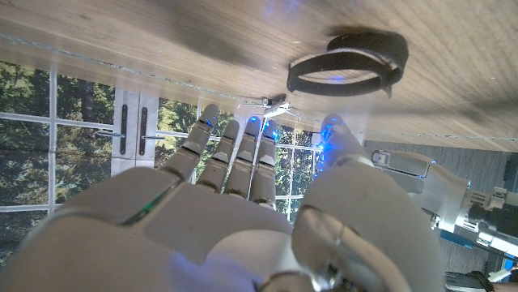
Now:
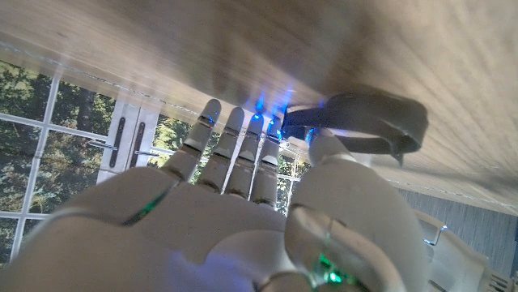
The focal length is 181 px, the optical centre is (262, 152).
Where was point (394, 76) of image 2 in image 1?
[378, 12]
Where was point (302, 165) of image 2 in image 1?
[301, 133]
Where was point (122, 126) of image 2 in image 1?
[126, 114]
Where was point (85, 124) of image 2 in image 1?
[90, 115]
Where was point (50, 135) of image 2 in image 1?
[59, 130]
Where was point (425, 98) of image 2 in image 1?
[404, 29]
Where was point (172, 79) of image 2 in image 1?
[185, 50]
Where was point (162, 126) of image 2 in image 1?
[163, 109]
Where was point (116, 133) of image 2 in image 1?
[121, 120]
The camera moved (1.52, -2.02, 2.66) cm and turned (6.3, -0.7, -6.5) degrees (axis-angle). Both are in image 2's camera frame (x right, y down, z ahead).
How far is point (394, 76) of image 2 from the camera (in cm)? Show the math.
Same point in image 1: (378, 12)
Lens distortion: small, but non-square pixels can throw off triangulation
Depth by eye ≈ 6.8 cm
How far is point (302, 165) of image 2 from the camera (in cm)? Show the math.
Same point in image 1: (301, 133)
Lens distortion: small
Without the rotation = (301, 133) rotated by (-6.3, 0.7, 6.5) degrees = (304, 158)
Shift in y = 158 - 165 = -7 px, too small to triangulate
Depth by eye ≈ 74.6 cm
